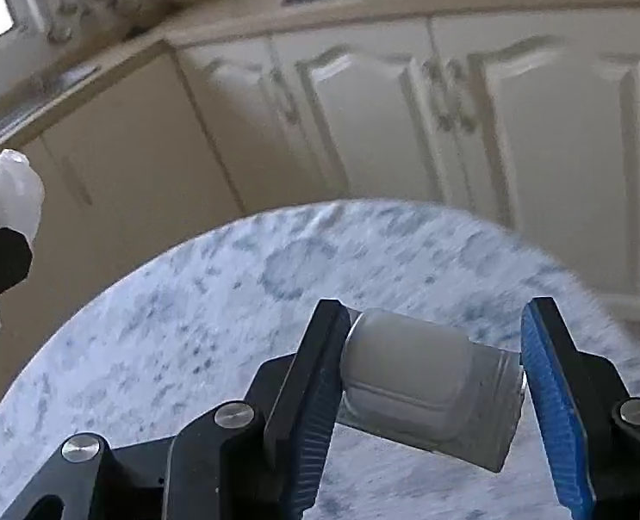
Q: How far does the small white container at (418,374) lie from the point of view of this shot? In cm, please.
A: Close to 11.5 centimetres.
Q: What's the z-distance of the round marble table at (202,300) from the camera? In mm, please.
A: It's about 489 millimetres away.
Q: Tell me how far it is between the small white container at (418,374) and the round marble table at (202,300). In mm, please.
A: That's roughly 396 millimetres.
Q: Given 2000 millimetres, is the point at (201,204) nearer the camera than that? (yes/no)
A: yes
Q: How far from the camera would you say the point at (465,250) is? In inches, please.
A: Close to 16.2 inches.
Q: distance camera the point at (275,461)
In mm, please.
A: It's about 80 millimetres away.
